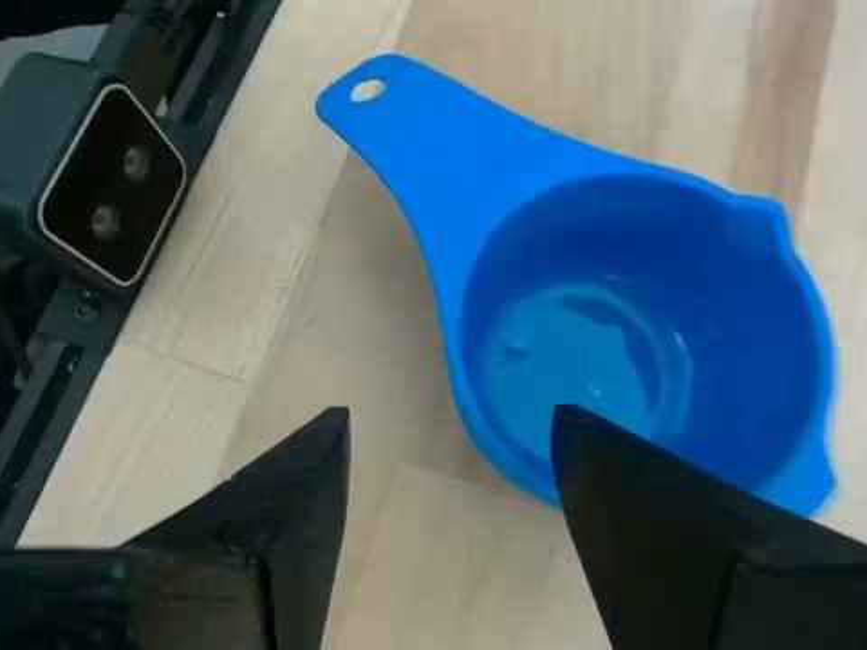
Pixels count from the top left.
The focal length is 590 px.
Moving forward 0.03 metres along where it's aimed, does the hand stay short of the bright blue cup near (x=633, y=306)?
Yes.

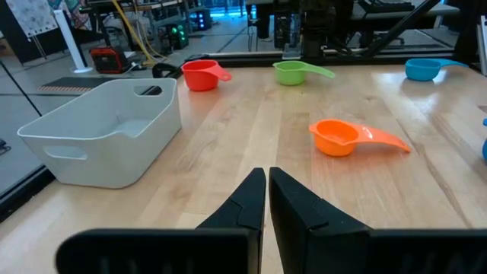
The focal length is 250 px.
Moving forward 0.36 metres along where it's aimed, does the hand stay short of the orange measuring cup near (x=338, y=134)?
No.

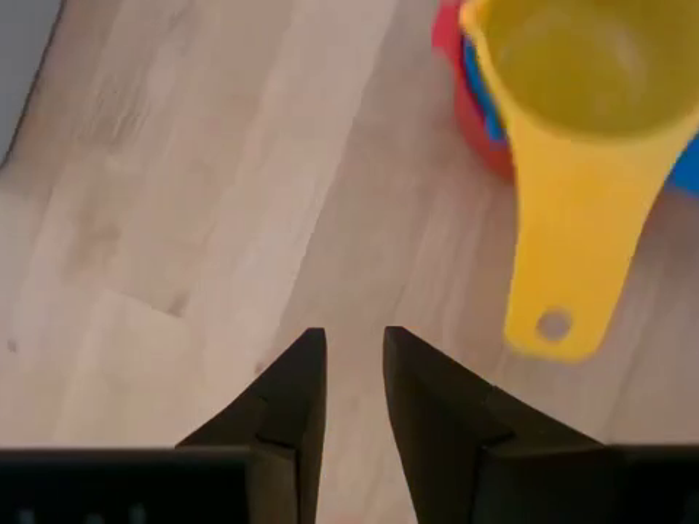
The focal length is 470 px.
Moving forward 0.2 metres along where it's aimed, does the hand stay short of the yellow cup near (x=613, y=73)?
No.

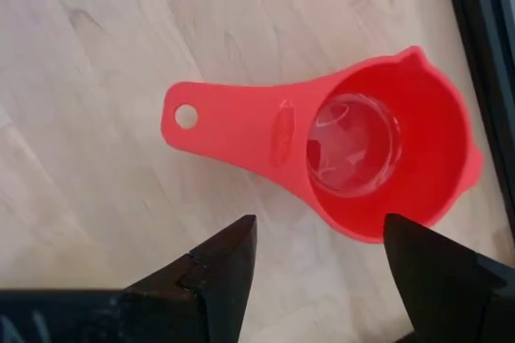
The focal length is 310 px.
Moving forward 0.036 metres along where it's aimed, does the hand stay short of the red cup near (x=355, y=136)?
Yes.

